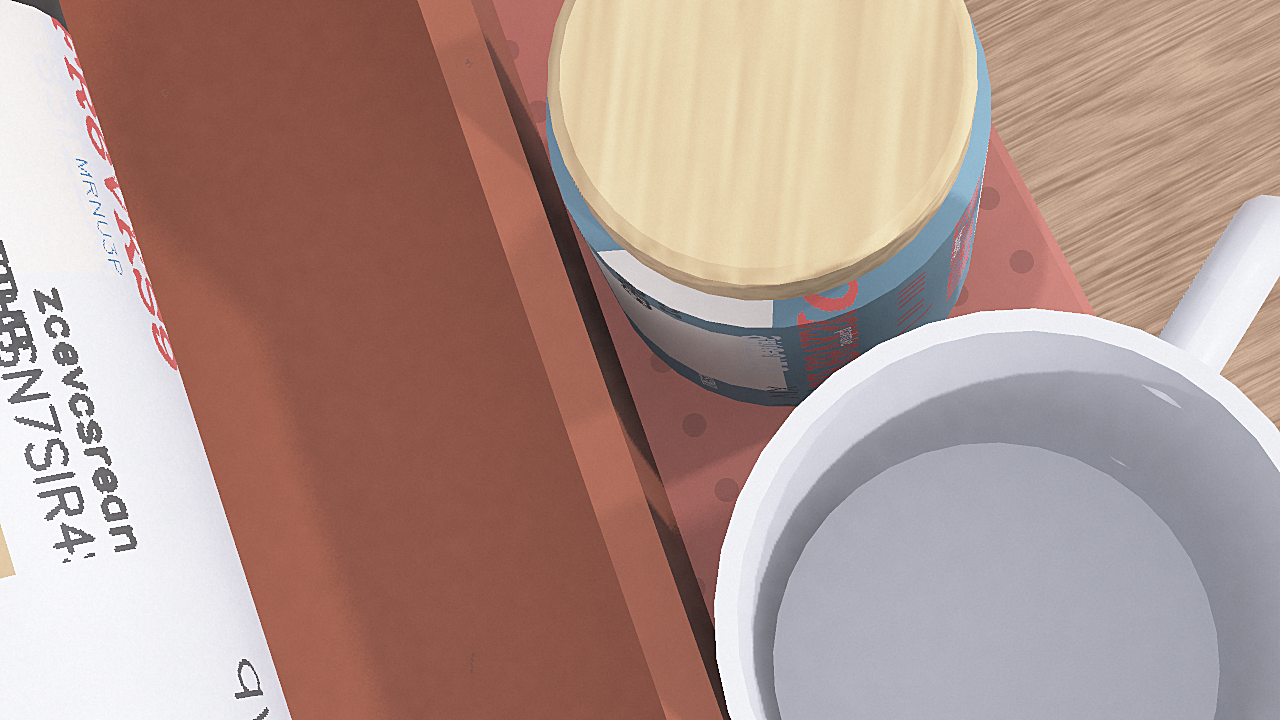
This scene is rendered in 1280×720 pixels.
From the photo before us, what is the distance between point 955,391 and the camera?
1.235ft

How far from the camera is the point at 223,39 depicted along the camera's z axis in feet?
1.521

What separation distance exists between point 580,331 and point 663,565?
1.47 inches

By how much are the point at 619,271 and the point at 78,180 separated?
0.079 m

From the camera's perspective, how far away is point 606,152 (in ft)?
1.153

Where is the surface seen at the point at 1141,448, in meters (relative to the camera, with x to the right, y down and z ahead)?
(0.079, 0.014, 0.392)

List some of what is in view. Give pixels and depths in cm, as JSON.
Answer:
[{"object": "jar", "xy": [771, 175], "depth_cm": 34.9}]

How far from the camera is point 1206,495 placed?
382mm

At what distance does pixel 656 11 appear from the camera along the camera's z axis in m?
0.354

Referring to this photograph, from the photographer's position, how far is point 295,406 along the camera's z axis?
17.72 inches

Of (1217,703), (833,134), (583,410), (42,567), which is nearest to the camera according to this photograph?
(42,567)

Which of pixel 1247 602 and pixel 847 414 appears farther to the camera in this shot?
pixel 1247 602

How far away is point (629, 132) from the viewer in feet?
1.154

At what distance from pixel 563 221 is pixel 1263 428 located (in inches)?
5.56

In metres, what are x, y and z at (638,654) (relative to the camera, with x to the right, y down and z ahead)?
(0.000, 0.051, 0.436)

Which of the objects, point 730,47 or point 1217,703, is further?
point 1217,703

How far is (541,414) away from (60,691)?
14.5 cm

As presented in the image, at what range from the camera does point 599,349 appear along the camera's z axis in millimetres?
391
